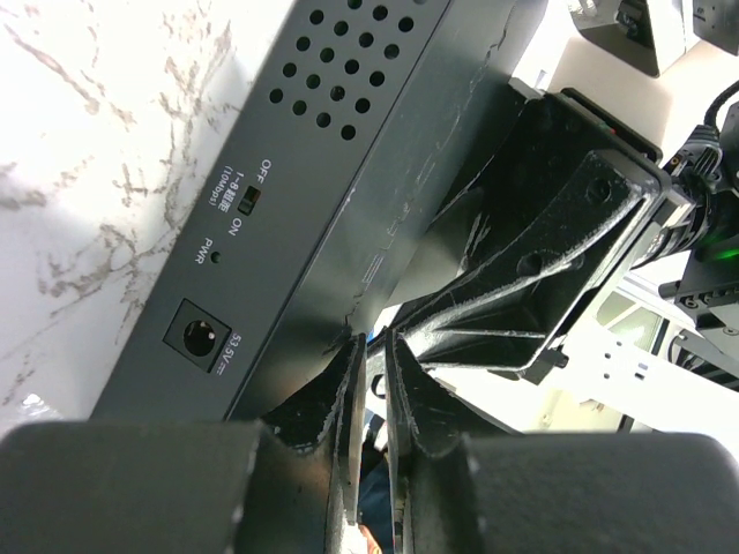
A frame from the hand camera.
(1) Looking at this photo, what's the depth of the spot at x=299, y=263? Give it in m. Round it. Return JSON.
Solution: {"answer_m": 0.09}
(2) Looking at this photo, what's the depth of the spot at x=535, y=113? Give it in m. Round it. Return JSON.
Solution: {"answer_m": 0.17}
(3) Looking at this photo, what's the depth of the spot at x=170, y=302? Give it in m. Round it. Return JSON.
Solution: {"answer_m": 0.09}
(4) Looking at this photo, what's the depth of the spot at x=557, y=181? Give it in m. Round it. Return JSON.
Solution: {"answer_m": 0.17}
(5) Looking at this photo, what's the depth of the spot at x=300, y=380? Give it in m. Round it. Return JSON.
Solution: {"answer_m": 0.12}
